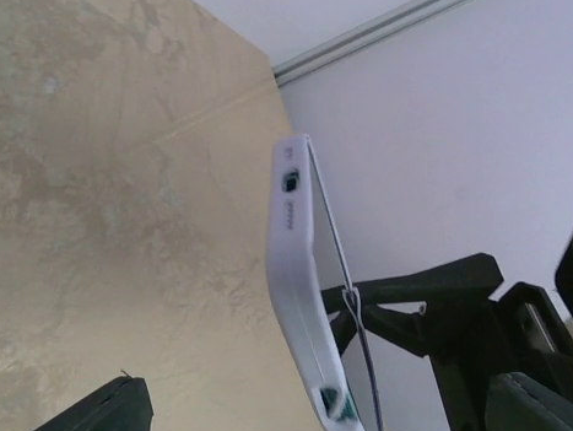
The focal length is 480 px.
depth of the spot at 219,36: 64 cm.
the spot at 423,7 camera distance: 76 cm.
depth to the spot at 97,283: 31 cm.
